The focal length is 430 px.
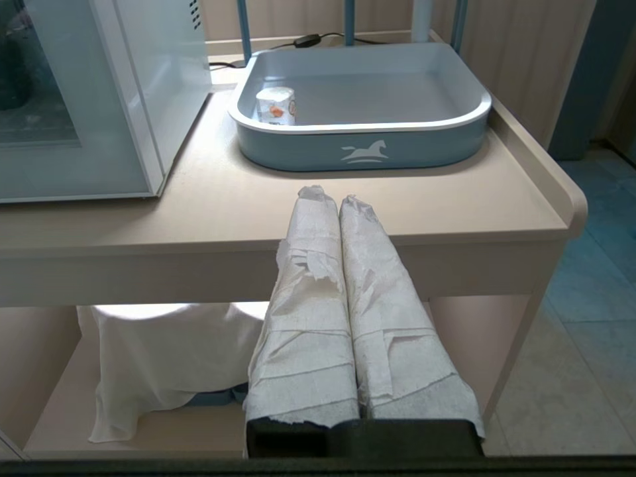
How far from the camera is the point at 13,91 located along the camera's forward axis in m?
0.412

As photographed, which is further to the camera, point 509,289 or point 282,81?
point 282,81

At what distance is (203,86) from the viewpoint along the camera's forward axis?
2.285ft

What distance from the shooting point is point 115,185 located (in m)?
0.478

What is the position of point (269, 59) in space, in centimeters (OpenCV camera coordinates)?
(-8.9, -32.6, 78.1)

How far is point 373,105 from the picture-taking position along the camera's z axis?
2.319ft

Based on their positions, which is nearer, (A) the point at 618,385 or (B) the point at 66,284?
(B) the point at 66,284

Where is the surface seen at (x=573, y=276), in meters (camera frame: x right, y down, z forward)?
(0.929, 0.139, 1.603)

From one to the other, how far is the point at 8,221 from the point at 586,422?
1.444 meters

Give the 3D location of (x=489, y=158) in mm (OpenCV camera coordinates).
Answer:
(215, -102, 554)

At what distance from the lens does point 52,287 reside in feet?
1.617

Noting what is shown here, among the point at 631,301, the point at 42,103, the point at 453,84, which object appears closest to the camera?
the point at 42,103

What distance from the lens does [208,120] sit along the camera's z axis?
66.2cm

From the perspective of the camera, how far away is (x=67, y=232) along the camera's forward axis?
1.530 ft

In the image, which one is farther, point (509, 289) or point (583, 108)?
point (583, 108)

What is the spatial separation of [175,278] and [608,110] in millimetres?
2562

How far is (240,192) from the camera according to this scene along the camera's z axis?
1.689 feet

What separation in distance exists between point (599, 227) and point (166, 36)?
1836mm

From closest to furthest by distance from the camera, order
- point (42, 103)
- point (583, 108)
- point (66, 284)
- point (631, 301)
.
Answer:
point (42, 103) < point (66, 284) < point (631, 301) < point (583, 108)

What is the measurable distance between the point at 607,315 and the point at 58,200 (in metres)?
1.651

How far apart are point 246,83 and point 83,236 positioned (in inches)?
12.87

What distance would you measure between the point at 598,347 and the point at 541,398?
0.970 feet

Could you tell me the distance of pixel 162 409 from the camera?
808 millimetres
